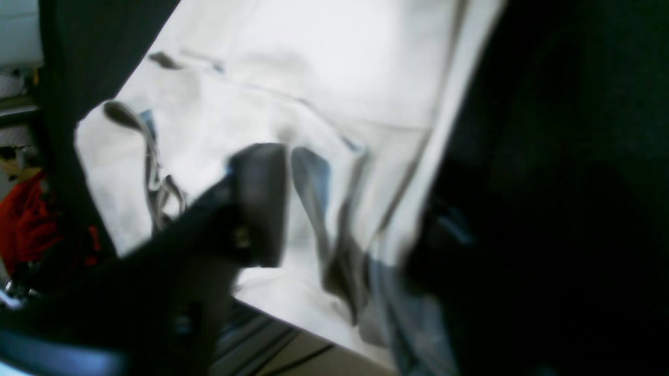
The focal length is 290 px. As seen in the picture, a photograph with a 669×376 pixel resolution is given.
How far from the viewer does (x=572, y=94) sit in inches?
2.84

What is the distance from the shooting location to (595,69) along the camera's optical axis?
0.235ft

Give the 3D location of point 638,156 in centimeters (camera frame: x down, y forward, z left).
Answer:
(-0.8, 6.9, -7.5)

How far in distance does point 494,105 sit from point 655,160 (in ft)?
0.131

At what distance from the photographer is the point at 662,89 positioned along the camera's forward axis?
0.067 meters

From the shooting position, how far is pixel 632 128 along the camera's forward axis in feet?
0.230

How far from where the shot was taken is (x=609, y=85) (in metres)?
0.071

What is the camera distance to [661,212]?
7.0 cm

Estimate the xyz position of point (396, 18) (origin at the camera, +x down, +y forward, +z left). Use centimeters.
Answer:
(-5.9, 9.9, -2.1)

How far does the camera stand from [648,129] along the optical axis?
70 millimetres

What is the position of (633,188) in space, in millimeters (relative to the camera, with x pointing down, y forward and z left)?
(0, 68, -72)

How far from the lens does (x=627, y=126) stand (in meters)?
0.070

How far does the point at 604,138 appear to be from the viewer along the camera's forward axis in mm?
69
